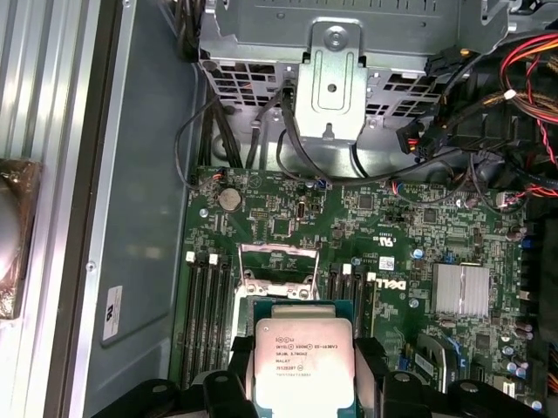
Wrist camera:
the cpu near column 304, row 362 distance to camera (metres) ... 0.147
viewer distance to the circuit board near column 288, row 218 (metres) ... 0.315
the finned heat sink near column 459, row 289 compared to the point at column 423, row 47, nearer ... point at column 423, row 47
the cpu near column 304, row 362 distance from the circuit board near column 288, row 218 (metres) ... 0.178
